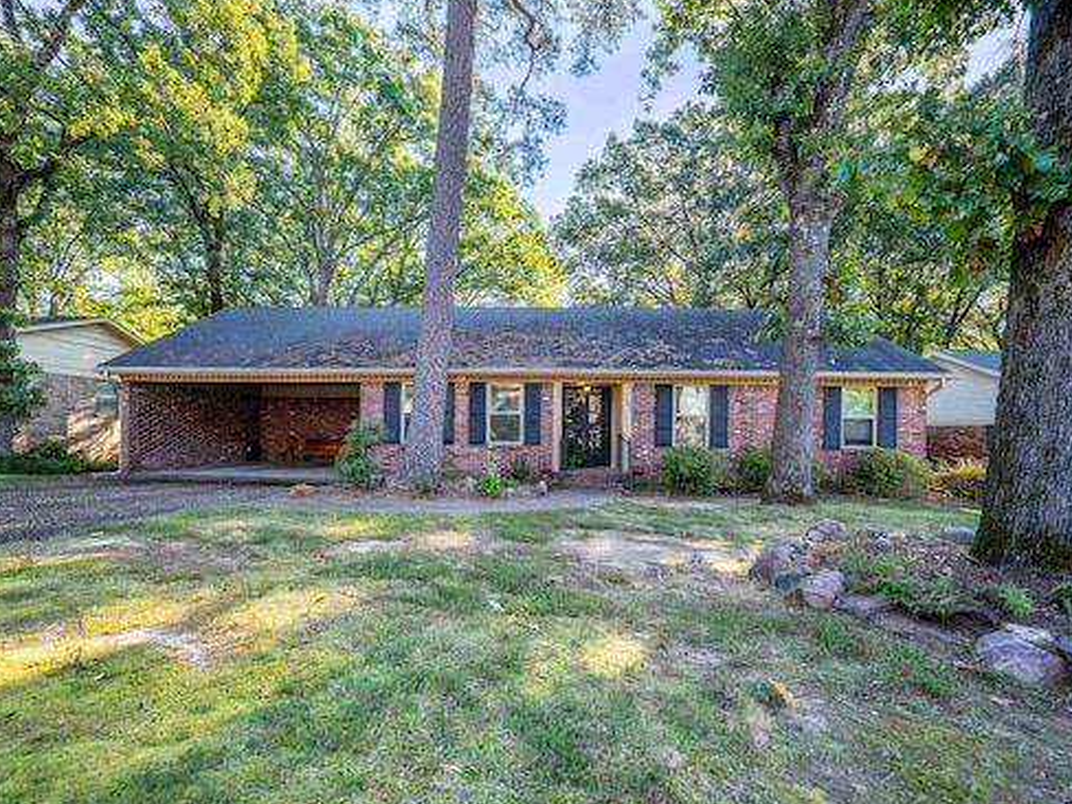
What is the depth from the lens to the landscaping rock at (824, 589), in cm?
335.0
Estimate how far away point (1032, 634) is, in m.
2.575
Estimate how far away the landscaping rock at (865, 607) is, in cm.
317.4
